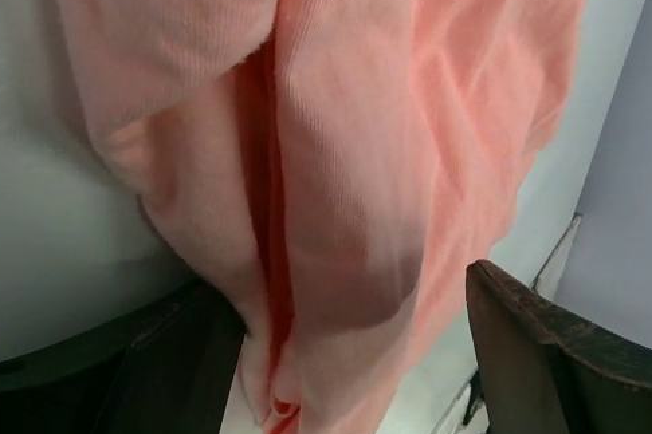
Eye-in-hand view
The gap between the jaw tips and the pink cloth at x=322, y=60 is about 68 millimetres.
